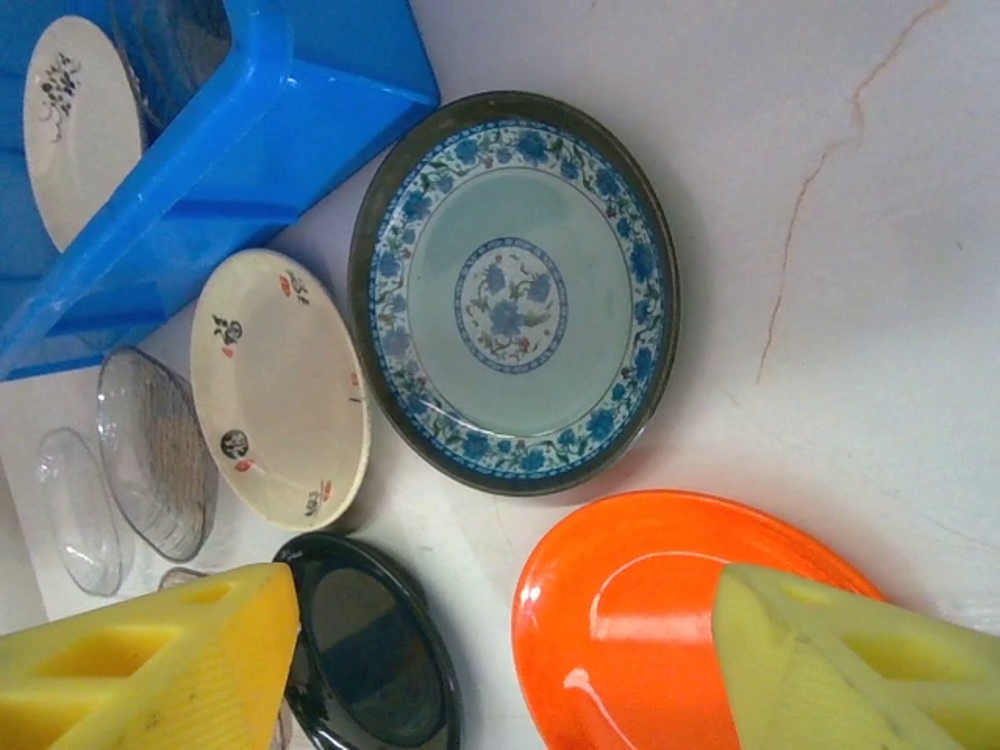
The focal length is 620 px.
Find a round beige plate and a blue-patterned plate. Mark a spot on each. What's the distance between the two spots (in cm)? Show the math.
Round beige plate: pixel (275, 374), depth: about 34.2 cm
Blue-patterned plate: pixel (516, 296), depth: about 24.1 cm
Difference in the image plane: about 13.5 cm
Depth difference = 34.2 - 24.1 = 10.1 cm
Distance = sqrt(difference in the image plane^2 + depth difference^2) = sqrt(13.5^2 + 10.1^2) = 16.9 cm
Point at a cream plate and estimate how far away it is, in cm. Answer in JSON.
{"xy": [85, 141], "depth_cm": 40.8}
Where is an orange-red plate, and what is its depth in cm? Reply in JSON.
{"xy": [616, 663], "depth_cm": 24.1}
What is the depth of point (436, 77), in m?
0.249
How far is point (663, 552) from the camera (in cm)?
22.0
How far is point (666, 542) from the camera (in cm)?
21.7
